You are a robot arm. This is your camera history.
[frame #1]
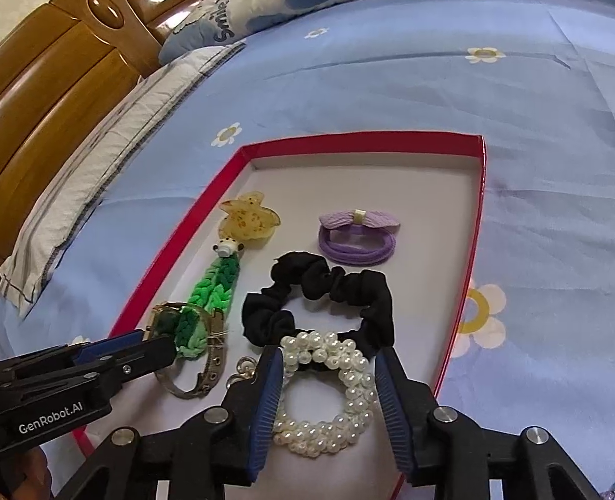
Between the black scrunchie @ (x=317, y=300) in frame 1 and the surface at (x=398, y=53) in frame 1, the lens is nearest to the black scrunchie @ (x=317, y=300) in frame 1.
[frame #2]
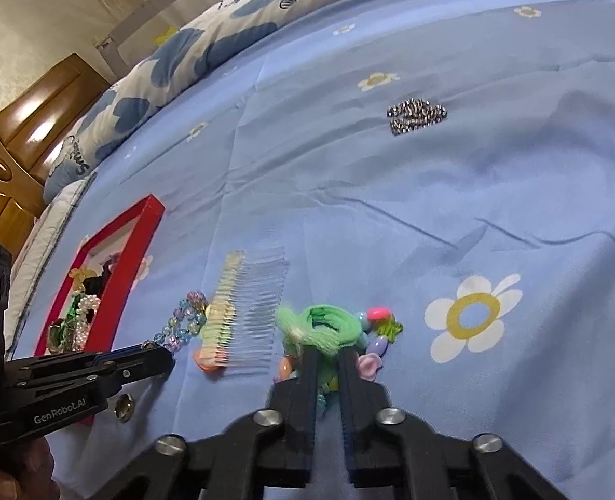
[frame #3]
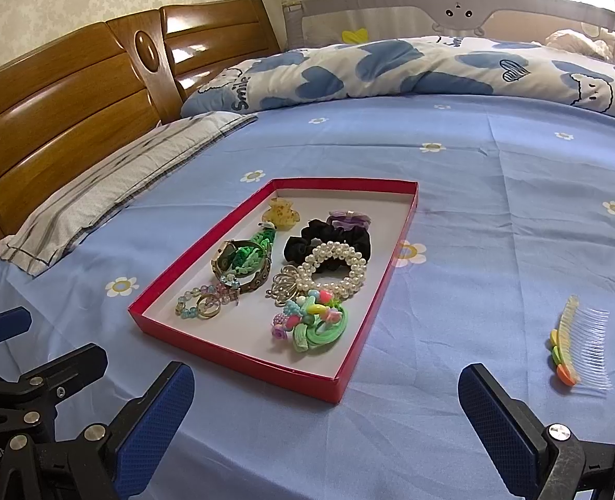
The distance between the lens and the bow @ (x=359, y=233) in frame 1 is 18.7 centimetres.
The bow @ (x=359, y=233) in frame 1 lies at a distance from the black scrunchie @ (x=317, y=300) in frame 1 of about 4.6 centimetres.
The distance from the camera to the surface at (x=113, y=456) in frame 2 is 17.2 centimetres.
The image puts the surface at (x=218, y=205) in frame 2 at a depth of 31.0 centimetres.
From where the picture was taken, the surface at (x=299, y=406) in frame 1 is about 14.5 centimetres away.
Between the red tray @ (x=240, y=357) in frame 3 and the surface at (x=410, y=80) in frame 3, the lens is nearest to the red tray @ (x=240, y=357) in frame 3.
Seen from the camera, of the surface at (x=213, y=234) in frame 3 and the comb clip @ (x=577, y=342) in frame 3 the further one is the surface at (x=213, y=234) in frame 3.
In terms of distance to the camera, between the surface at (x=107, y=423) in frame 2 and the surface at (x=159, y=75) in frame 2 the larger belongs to the surface at (x=159, y=75) in frame 2.
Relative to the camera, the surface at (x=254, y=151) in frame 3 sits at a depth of 66.8 centimetres.
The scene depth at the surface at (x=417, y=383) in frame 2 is 11.9 centimetres.
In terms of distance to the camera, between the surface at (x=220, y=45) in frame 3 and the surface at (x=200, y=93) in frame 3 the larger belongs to the surface at (x=220, y=45) in frame 3.
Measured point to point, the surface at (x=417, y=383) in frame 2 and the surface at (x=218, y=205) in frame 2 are 25.4 centimetres apart.
